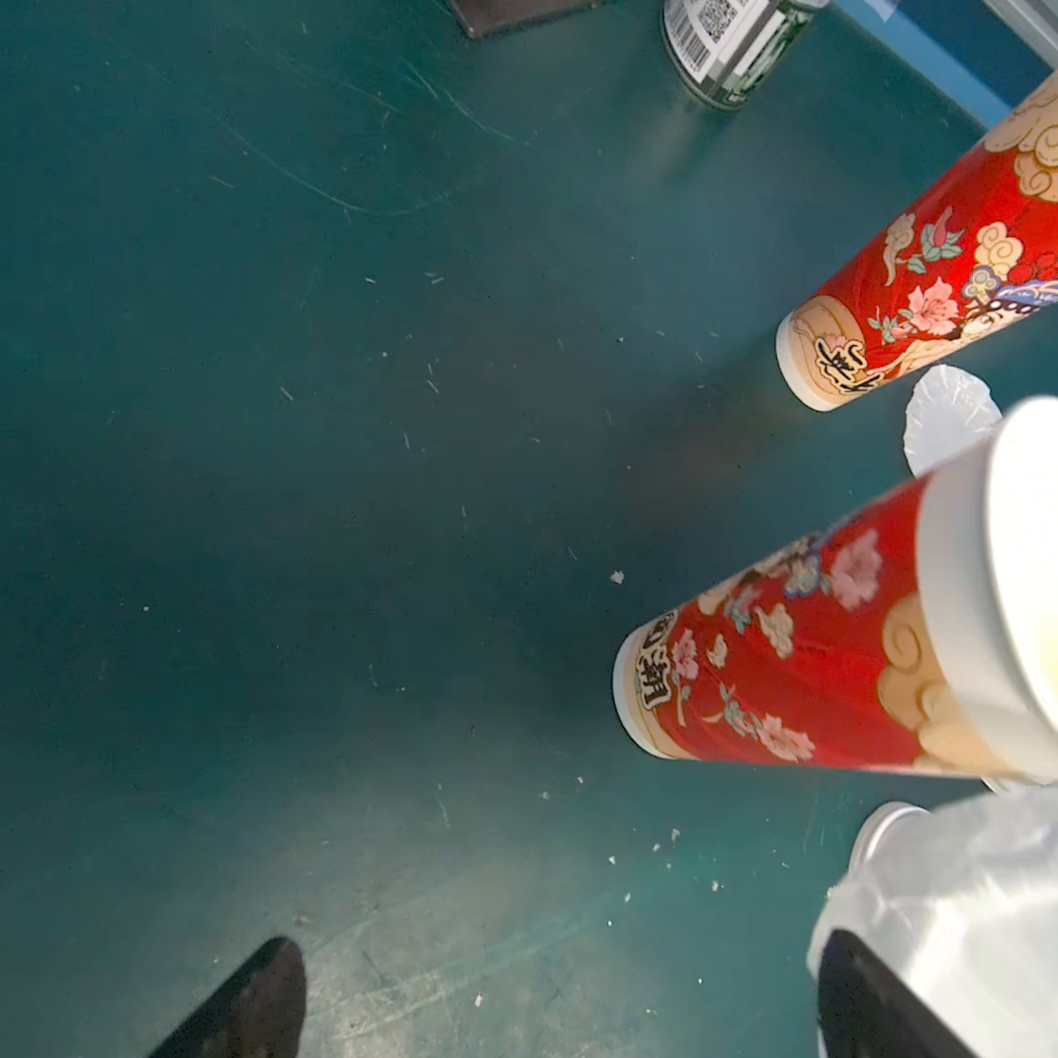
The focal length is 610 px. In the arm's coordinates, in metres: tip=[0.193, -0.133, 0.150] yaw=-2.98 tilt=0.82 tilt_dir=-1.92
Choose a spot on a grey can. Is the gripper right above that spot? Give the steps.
Grey can: pixel (726, 39)
Spot straight below the gripper: (374, 826)
Gap right in the image ~ 0.163 m
Gap up in the image ~ 0.387 m
Image right, in the arm's axes = (cos(yaw), sin(yaw)) = (cos(-2.98), sin(-2.98)) = (-0.987, -0.161)
Image up, in the arm's axes = (-sin(yaw), cos(yaw)) = (0.161, -0.987)
Move = gap right * image right + gap up * image up = 0.163 * (-0.987, -0.161) + 0.387 * (0.161, -0.987) = (-0.099, -0.408) m
Goal = tip + move = (0.193, -0.133) + (-0.099, -0.408) = (0.094, -0.541) m
Distance to move = sqrt((-0.099)**2 + (-0.408)**2) = 0.420 m
Lined up (within 0.02 m)? 0.420 >= 0.02, so no
